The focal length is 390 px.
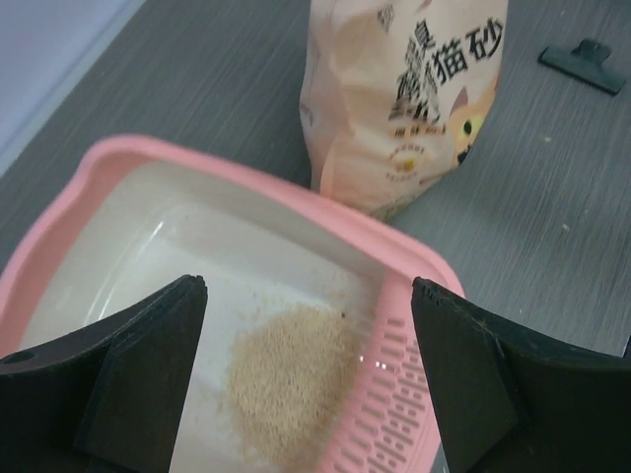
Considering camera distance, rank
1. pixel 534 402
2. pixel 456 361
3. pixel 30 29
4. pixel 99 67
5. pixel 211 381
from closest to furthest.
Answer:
pixel 534 402
pixel 456 361
pixel 211 381
pixel 30 29
pixel 99 67

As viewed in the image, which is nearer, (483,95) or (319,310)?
(483,95)

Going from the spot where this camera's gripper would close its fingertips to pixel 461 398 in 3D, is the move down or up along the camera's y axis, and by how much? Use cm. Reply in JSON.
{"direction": "down", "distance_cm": 2.4}

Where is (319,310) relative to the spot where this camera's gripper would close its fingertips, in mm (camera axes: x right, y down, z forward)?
(7, 57, 254)

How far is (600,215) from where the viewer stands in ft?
1.409

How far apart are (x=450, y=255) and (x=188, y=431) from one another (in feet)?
1.060

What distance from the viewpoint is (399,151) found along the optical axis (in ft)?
0.975

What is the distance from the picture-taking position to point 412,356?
12.01 inches

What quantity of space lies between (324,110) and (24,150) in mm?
410

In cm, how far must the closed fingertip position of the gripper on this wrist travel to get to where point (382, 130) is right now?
16.6

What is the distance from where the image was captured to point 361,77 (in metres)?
0.221

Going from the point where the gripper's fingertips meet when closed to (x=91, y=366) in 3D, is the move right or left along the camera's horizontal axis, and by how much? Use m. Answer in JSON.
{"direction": "left", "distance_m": 0.040}

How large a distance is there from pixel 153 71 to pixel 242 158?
6.85 inches

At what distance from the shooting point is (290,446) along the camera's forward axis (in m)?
0.367

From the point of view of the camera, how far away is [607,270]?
1.354 ft

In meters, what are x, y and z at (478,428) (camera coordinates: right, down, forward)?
(0.038, 0.045, 0.091)

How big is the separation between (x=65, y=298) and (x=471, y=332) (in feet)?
1.266

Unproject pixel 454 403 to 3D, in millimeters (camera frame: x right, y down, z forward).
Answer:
(38, 45, 106)

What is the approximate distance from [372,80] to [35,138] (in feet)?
1.478

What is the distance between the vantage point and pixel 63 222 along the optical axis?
303 millimetres

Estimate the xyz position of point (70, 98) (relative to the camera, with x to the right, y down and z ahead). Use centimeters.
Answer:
(-31.1, -17.8, 48.4)

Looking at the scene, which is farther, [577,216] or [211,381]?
[577,216]

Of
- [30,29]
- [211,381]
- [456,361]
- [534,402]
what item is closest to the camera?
[534,402]

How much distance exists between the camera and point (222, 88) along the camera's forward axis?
484 mm

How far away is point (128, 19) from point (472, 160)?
0.487 m

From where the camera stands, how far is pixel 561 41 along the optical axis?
1.618 ft
